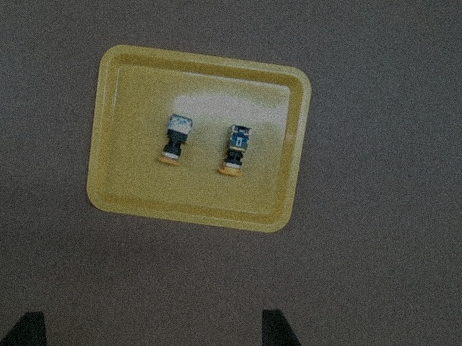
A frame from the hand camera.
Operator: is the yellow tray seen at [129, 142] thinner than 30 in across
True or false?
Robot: true
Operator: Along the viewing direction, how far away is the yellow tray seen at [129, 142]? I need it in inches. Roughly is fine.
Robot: 24 in
